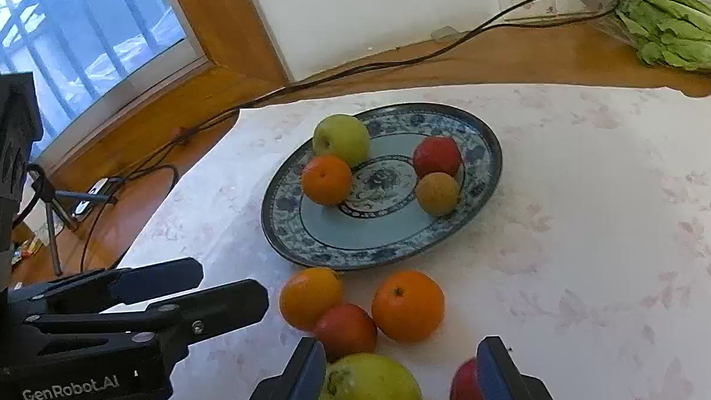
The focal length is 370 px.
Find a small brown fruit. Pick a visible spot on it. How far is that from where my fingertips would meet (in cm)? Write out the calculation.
Where the fingertips would meet: at (406, 352), depth ≈ 12.9 cm
Small brown fruit: at (437, 194), depth ≈ 21.4 cm
Forward = object depth − fingertip depth = 21.4 − 12.9 = 8.5 cm
Right of the fingertips ≈ 1.9 cm
Down from the fingertips ≈ -7.0 cm
Straight-line distance = √(forward² + right² + down²) = √(8.5² + 1.9² + (-7.0)²) = 11.2 cm
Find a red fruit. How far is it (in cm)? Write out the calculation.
Location: (437, 155)
Edges: (413, 157), (461, 156)
Span in the image = √((461 − 413)² + (157 − 156)²) = 48 px
Actual span ≈ 3.1 cm
Distance from the camera = focal length × actual span / span in the image = 370 × 3.1 / 48 = 23.9 cm
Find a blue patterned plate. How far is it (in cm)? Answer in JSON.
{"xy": [307, 232], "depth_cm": 24.7}
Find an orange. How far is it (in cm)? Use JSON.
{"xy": [310, 296], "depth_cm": 18.3}
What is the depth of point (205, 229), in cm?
29.5
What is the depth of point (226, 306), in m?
0.130
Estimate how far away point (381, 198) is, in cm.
25.2
